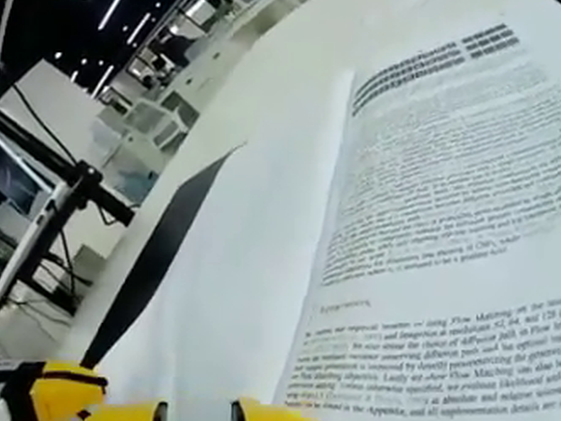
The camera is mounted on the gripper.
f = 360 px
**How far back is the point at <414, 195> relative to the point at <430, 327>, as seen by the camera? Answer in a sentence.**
The distance from the camera to the point at <414, 195> minus the distance to the point at <430, 327> comes out to 45 mm.

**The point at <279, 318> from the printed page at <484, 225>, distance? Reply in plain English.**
Straight-line distance, the point at <279, 318> to the printed page at <484, 225>: 98 mm.

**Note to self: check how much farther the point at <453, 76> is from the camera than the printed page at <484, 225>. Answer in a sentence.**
Compared with the printed page at <484, 225>, the point at <453, 76> is farther from the lens by 69 mm.

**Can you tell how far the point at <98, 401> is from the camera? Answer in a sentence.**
In camera coordinates, the point at <98, 401> has a depth of 191 mm.

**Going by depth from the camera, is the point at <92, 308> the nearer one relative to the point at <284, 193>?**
No

